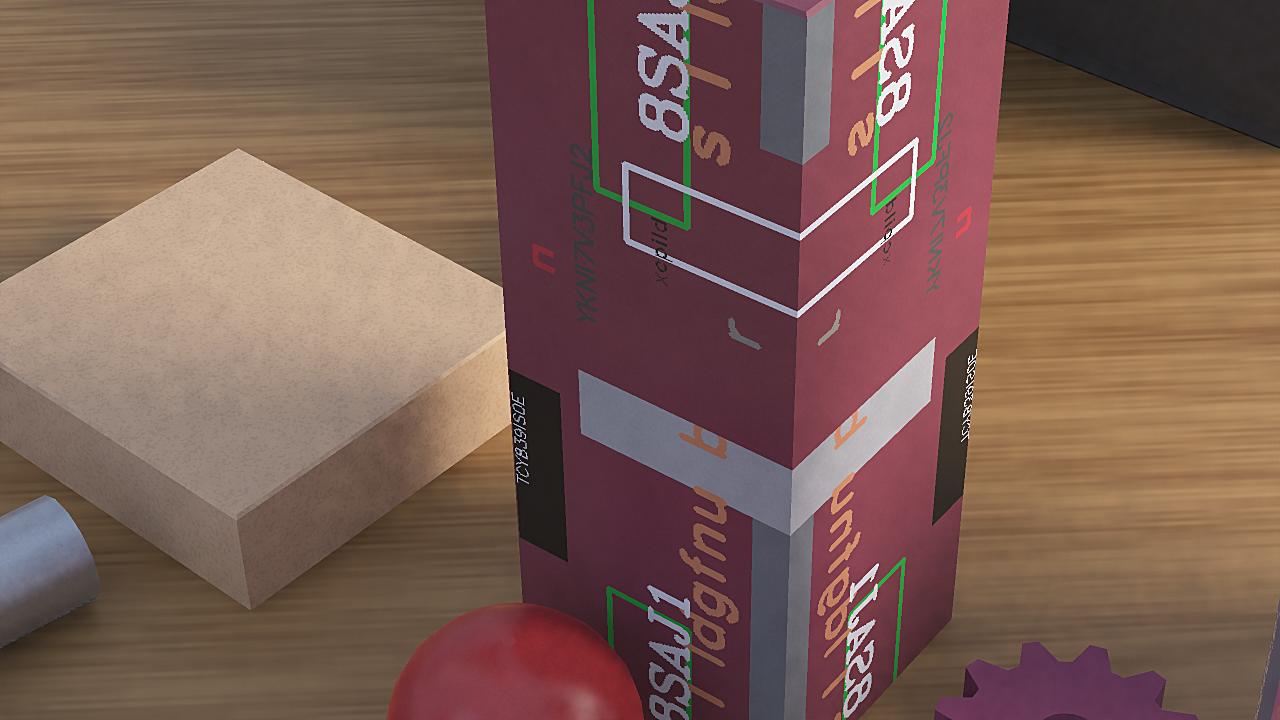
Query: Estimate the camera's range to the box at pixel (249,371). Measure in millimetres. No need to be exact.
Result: 575
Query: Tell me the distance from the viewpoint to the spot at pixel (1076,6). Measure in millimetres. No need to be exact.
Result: 712
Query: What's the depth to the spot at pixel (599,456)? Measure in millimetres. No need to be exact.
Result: 481
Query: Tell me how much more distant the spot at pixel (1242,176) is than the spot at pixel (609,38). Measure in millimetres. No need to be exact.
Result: 271
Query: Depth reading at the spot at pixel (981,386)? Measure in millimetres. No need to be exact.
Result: 614
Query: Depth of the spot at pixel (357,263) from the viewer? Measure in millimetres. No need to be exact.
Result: 609
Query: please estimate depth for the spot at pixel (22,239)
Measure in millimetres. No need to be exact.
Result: 672
